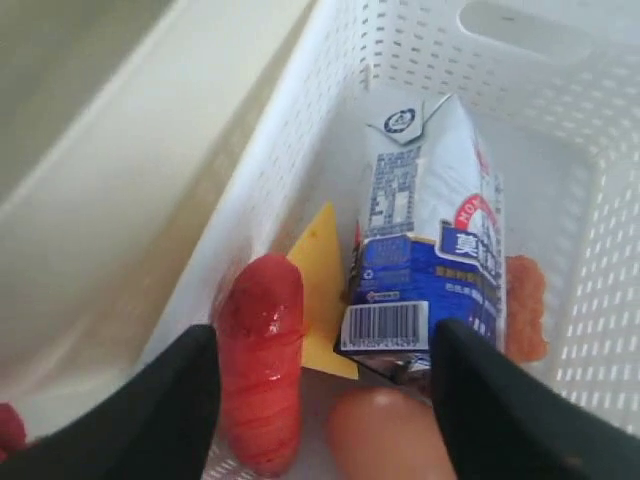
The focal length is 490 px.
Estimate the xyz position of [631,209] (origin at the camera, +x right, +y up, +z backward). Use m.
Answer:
(0.126, 0.004, -0.200)

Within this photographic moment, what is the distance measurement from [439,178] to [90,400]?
17.2cm

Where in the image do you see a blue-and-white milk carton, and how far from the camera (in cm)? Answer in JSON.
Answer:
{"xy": [430, 230], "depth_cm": 16.7}

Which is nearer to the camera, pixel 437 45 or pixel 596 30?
pixel 596 30

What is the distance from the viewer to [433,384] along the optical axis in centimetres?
11.8

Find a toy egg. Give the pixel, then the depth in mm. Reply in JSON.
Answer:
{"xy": [385, 435], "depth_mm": 173}

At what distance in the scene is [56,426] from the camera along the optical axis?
8.30 inches

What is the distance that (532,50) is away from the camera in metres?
0.21

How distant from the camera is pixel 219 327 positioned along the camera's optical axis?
15.8 cm

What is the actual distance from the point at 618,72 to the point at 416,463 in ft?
0.55

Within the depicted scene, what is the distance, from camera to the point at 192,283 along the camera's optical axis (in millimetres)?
142

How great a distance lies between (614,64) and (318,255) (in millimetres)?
139

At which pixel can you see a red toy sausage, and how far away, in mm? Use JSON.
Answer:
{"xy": [262, 361], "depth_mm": 154}

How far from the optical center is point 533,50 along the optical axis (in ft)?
0.68

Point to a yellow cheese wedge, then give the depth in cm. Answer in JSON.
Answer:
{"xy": [325, 290], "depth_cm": 19.2}

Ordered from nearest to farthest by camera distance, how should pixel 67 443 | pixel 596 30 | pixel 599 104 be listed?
1. pixel 67 443
2. pixel 596 30
3. pixel 599 104

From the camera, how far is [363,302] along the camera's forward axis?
0.17 metres

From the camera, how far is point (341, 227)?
0.22m

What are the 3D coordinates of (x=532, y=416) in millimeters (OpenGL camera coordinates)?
(33, -30, -76)

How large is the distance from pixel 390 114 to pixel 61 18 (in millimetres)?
196

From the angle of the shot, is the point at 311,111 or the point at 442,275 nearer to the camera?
the point at 442,275
